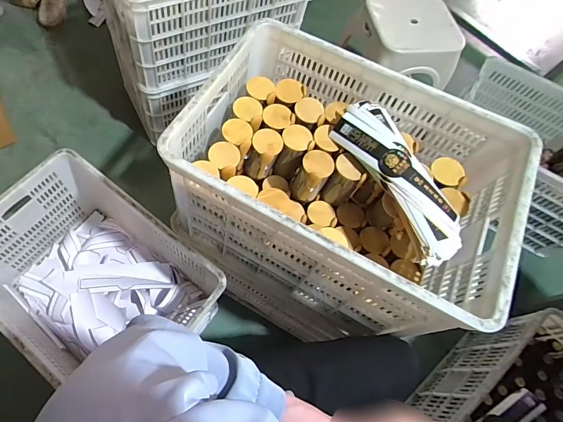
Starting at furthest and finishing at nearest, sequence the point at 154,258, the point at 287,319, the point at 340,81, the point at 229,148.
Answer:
the point at 154,258 > the point at 287,319 > the point at 340,81 > the point at 229,148

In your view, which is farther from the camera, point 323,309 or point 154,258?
point 154,258

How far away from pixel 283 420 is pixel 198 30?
101.6 centimetres

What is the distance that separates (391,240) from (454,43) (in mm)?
754

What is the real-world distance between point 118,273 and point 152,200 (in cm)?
35.2

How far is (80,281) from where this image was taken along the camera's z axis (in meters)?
1.05

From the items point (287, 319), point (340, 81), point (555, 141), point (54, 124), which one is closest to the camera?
point (340, 81)

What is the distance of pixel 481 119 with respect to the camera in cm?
78.6

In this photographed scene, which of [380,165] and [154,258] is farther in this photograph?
[154,258]

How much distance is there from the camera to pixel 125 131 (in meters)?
1.34

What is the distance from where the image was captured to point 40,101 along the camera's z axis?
4.391 ft

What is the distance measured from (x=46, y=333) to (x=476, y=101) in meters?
1.74

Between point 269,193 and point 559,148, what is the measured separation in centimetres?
163.8

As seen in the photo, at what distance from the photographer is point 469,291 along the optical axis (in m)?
0.70

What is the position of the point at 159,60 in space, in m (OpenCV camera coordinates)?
(-0.364, -0.449, 1.027)

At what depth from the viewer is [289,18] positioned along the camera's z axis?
1.15 metres

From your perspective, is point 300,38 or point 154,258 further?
point 154,258

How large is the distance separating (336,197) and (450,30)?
0.77 meters

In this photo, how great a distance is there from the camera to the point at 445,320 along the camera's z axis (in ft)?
2.06

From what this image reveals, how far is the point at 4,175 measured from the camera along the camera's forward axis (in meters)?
1.18

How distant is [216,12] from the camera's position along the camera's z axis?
1007mm

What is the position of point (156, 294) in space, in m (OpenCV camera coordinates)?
(-0.390, 0.261, 1.075)

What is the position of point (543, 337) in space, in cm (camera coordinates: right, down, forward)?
(73.9, 36.6, 118.6)
